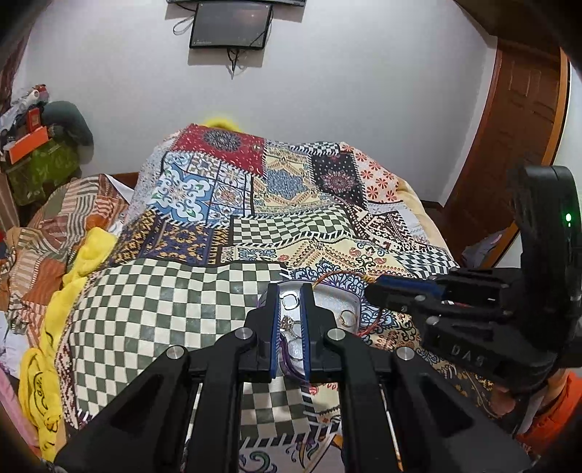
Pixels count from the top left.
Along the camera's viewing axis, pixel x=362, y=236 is 371 millimeters out.
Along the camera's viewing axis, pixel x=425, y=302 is 116 millimeters out.
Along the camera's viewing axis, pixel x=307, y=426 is 137 millimeters out.
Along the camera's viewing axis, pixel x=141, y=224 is 277 millimeters out.
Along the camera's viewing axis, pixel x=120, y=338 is 142 millimeters out.
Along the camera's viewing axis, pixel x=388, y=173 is 654 millimeters out.
